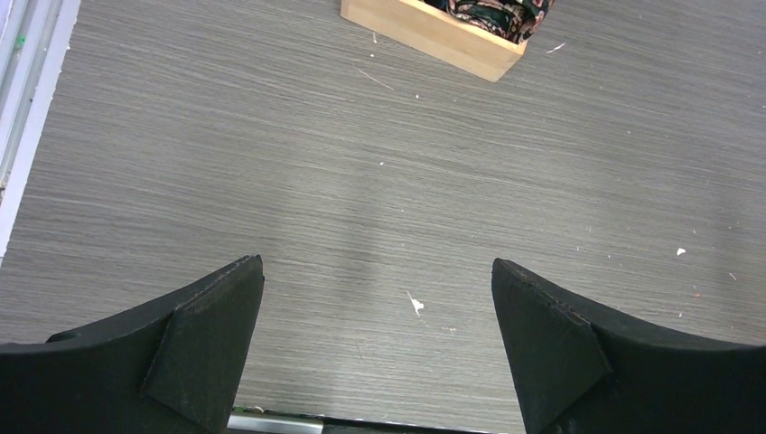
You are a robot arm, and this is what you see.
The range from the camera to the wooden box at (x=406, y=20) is 332mm.
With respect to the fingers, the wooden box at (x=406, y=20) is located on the right.
